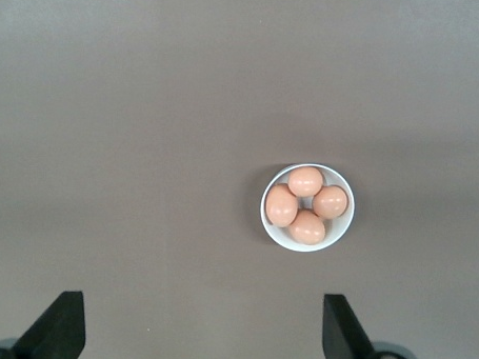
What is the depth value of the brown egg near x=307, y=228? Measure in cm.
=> 50.8cm
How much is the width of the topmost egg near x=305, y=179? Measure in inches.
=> 1.7in
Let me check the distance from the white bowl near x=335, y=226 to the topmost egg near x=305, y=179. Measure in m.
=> 0.080m
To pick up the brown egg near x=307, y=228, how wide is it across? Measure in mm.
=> 42mm
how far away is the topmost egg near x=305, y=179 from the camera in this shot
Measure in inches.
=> 19.9in
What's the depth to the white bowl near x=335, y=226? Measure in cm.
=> 52.8cm
